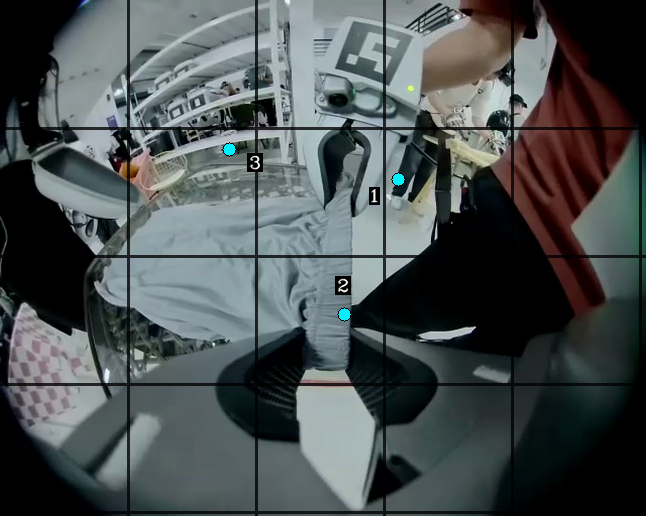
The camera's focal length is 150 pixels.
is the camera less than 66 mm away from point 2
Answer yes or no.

No.

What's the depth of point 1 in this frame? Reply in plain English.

The camera is 1299 mm from point 1.

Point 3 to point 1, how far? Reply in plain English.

The distance is about 2765 mm.

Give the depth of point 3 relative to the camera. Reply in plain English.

I'd say 2127 mm.

